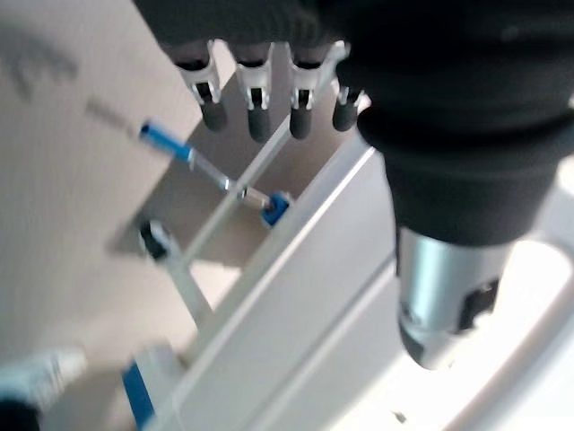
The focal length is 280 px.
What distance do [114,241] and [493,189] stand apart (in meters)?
0.873

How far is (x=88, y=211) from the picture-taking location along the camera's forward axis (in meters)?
0.678

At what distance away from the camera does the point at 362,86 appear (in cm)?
6.9

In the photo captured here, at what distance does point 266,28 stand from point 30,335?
1078mm

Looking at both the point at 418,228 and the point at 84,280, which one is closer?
the point at 418,228

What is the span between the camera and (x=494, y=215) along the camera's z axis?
75 millimetres

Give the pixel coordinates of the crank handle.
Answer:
(166, 145)

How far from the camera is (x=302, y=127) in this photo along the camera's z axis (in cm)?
21.4

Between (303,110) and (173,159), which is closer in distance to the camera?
(303,110)

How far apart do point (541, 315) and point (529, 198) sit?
0.887 ft

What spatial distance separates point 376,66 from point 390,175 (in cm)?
3.3

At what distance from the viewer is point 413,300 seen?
115 millimetres

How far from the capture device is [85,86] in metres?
0.539

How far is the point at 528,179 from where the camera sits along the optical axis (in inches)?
2.65

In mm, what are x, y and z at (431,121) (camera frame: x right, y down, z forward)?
(32, -25, 64)

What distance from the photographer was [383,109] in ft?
0.230

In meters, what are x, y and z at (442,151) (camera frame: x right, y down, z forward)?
(0.035, -0.018, 0.065)
